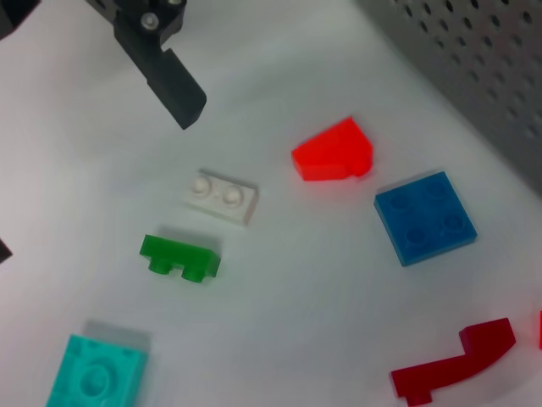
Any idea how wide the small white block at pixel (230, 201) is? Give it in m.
0.018
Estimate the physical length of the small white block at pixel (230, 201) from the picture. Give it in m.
0.032
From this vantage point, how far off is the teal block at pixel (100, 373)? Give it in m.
0.208
